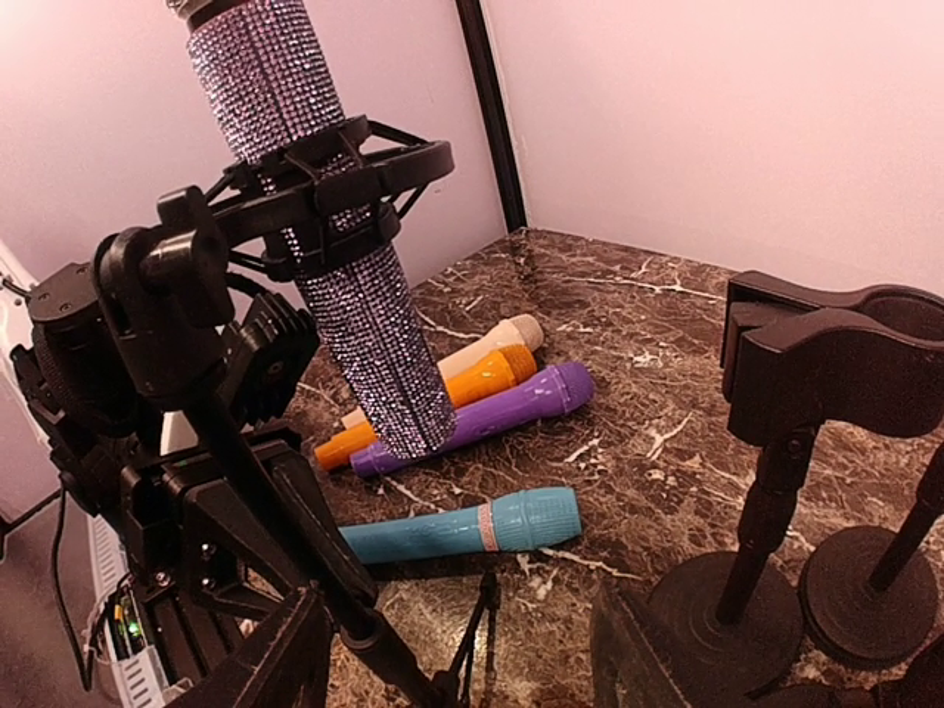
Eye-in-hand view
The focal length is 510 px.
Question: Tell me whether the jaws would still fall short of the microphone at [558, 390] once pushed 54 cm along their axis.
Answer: No.

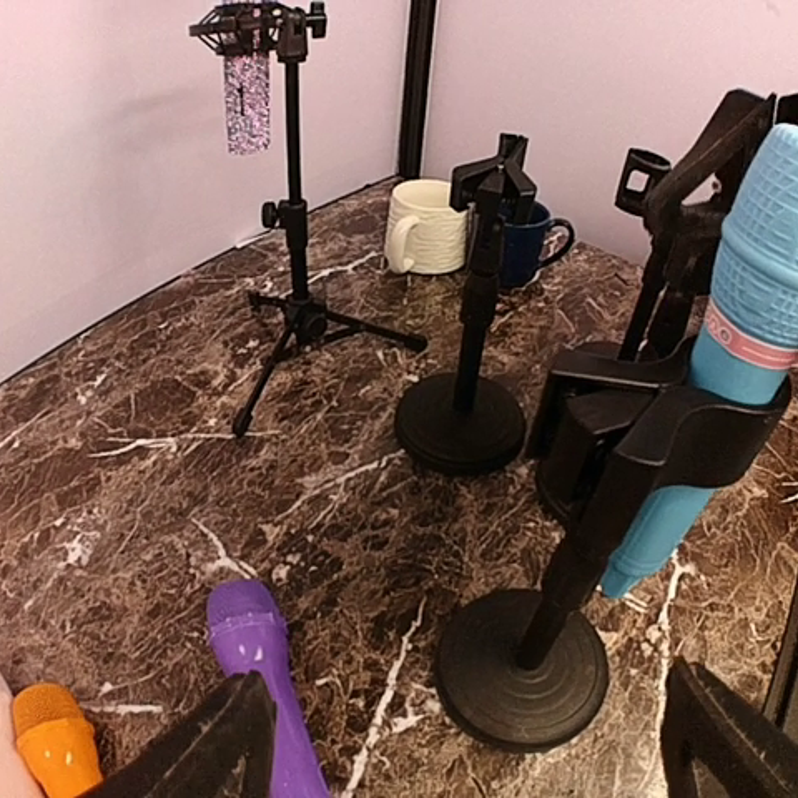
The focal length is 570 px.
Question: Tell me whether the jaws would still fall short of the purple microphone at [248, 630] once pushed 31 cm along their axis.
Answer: No.

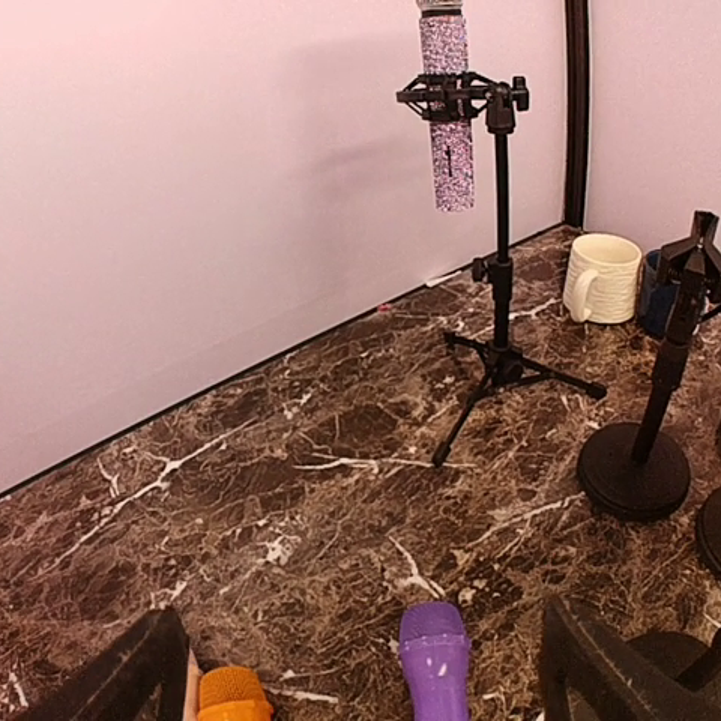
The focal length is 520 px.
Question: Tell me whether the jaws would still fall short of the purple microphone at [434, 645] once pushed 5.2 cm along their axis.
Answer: Yes.

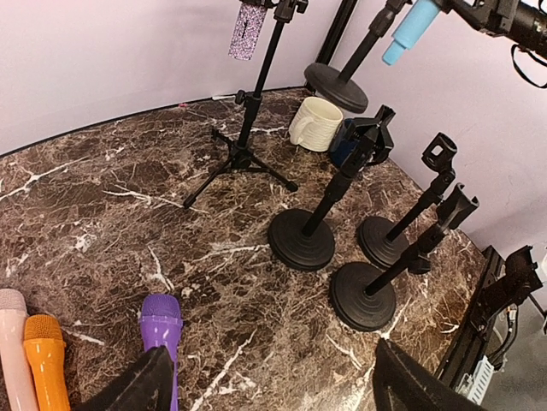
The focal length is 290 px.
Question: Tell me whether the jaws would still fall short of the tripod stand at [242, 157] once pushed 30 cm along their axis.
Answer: Yes.

